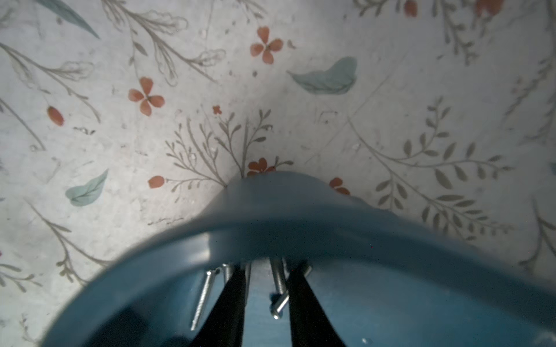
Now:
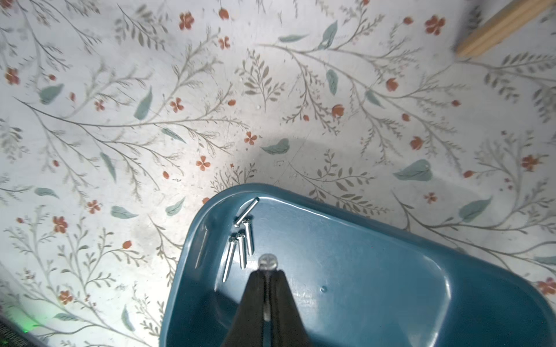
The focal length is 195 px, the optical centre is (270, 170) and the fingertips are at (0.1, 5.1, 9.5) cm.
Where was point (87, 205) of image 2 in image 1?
out of view
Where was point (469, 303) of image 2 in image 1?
out of view
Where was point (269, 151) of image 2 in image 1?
[308, 86]
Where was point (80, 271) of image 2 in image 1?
out of view
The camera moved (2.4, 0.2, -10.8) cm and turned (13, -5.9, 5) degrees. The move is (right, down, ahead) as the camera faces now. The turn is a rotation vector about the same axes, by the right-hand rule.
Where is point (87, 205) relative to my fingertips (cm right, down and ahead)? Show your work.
Match in image 1: out of view, so can't triangulate
Depth by eye: about 21.4 cm
Right of the camera: about -20.2 cm
Down from the camera: about 3.6 cm
From the fingertips = (right, down, depth) - fingertips = (-20.2, 3.6, 21.4) - (0.1, 5.1, 9.5) = (-20.3, -1.5, 11.9) cm
Between the fingers? no
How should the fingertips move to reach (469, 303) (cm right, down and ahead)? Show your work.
Match in image 1: out of view, so can't triangulate
Depth by eye: about 16.3 cm
Right of the camera: about 16.7 cm
Down from the camera: about 10.4 cm
From the fingertips = (right, down, depth) - fingertips = (16.7, 10.4, 16.3) - (0.1, 5.1, 9.5) = (16.6, 5.3, 6.8) cm
Between the fingers? no
